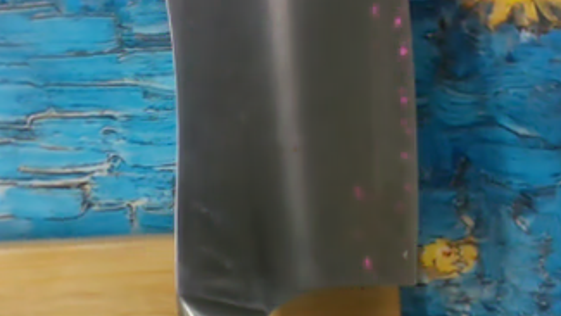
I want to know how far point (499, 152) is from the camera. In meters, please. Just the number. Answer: 0.323
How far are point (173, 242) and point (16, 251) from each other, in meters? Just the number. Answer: 0.060
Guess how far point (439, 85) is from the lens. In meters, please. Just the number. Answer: 0.318
